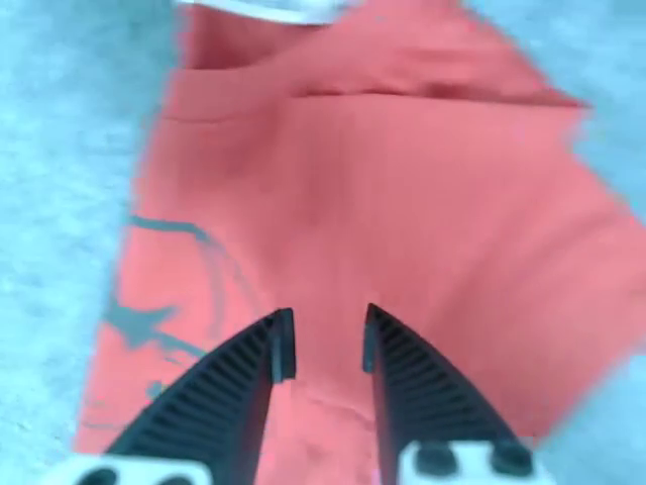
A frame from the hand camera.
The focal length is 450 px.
Query: How much is the distance from the point at (478,321) to the red shirt at (404,202), in m?
Result: Around 0.056 m
Query: Depth reading at the red shirt at (404,202), in m?
Result: Around 0.162 m
Query: distance the point at (508,58) and the point at (619,81)
I need it in m.
Result: Around 0.036 m
Query: How far from the camera would you say the point at (533,366) is, in m?
Result: Around 0.180 m
Query: What depth would a depth sensor at the camera report for the point at (478,321), in m?
Result: Around 0.175 m
Query: Straight-line distance, the point at (443,46) to the point at (533,366), in m?
Result: Around 0.124 m
